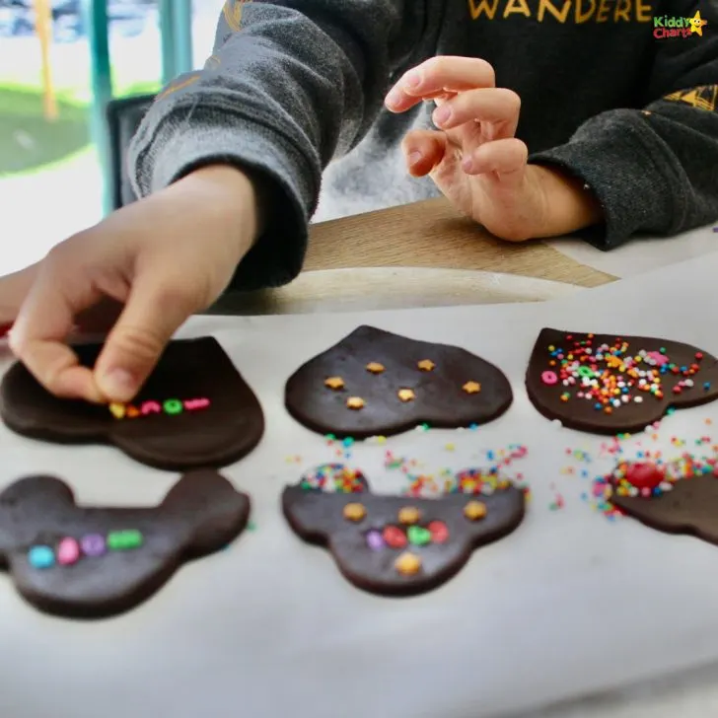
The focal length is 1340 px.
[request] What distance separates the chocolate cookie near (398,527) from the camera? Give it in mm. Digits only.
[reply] 390
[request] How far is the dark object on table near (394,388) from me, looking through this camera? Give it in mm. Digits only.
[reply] 451
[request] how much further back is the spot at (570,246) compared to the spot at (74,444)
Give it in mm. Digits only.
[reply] 167
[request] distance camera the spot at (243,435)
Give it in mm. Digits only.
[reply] 419
